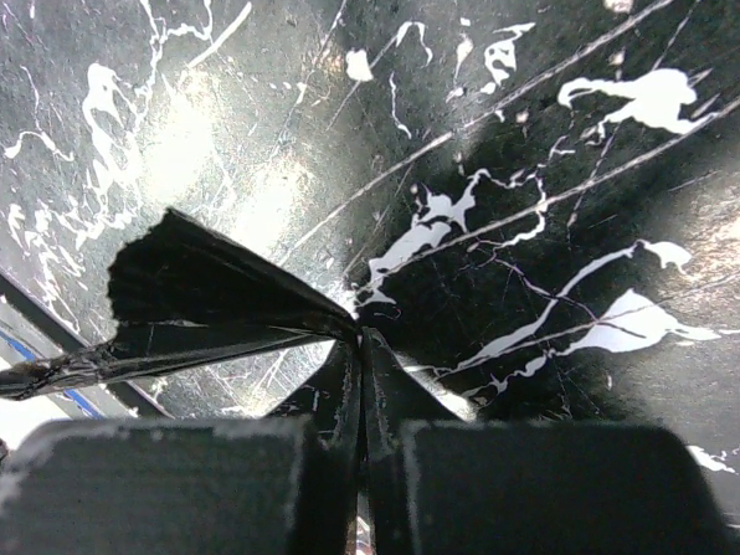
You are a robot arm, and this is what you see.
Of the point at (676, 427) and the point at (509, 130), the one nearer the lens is the point at (509, 130).
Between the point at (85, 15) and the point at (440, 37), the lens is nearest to the point at (440, 37).
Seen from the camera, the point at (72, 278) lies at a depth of 0.244 meters.
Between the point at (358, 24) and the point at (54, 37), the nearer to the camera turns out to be the point at (358, 24).
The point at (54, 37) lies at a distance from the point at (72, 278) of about 0.136 meters.
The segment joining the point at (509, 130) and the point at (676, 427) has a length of 0.082 meters.
